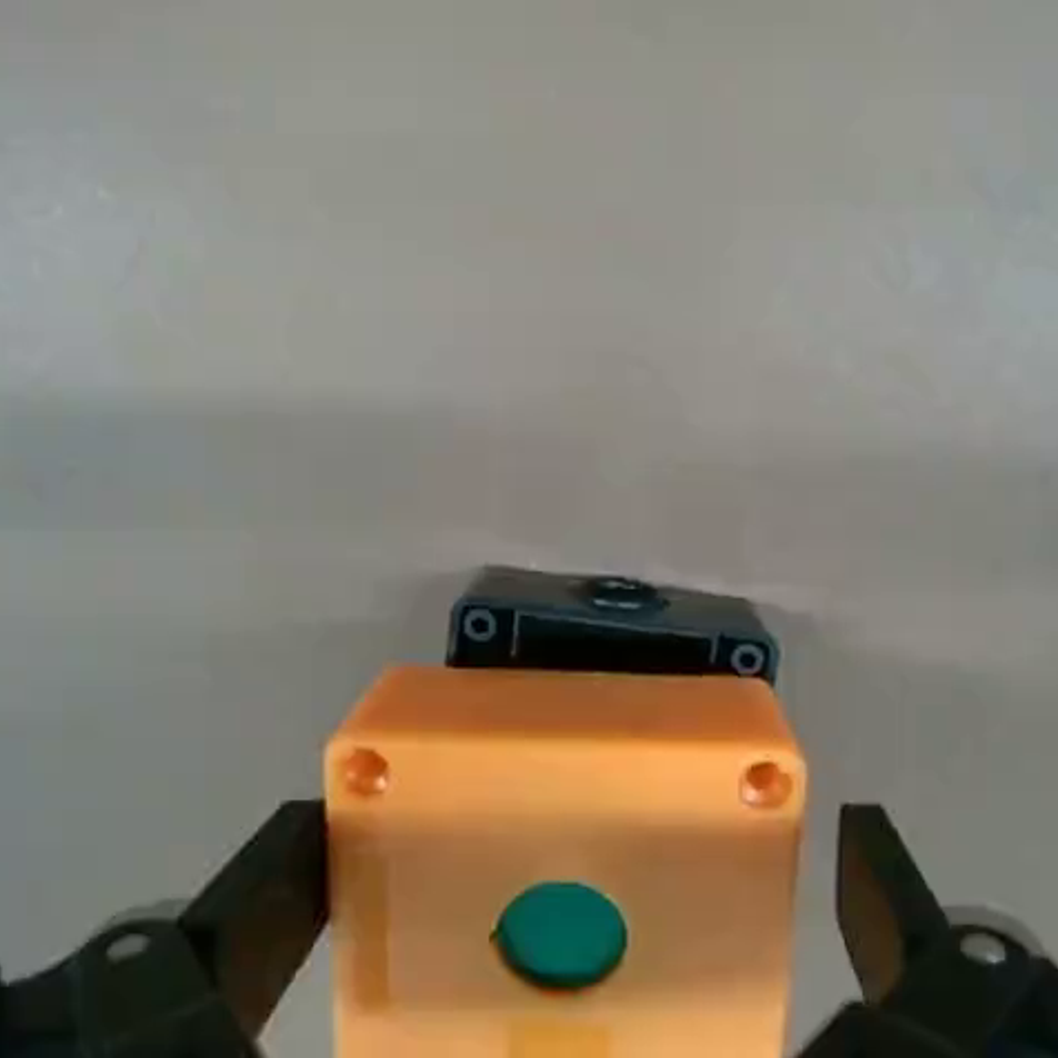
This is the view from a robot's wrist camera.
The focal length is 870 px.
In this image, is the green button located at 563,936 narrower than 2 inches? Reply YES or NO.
YES.

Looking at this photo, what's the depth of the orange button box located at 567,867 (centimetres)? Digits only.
13.4

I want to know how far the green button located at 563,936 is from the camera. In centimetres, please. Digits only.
13.5

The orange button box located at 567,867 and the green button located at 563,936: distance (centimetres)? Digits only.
1.1

